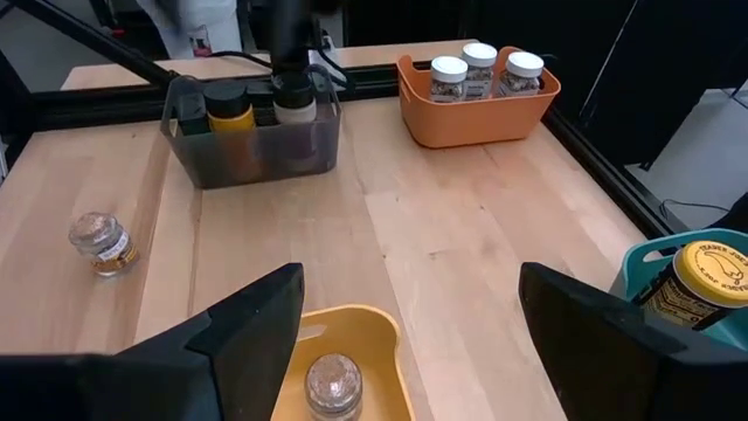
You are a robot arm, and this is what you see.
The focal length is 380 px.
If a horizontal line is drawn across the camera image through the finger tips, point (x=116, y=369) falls below it.
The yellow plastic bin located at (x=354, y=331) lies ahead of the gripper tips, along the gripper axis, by 13.6 cm.
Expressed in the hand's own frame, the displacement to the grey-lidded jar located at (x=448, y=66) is 7.6 cm to the right, 6.0 cm up and 40.3 cm forward.
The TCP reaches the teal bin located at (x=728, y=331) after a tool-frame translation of 31.2 cm to the right, 16.8 cm down and 19.1 cm forward.
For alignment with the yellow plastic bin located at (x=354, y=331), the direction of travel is left.
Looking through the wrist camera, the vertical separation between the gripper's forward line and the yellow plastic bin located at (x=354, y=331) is 12.6 cm down.
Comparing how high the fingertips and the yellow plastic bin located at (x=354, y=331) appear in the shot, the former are higher.
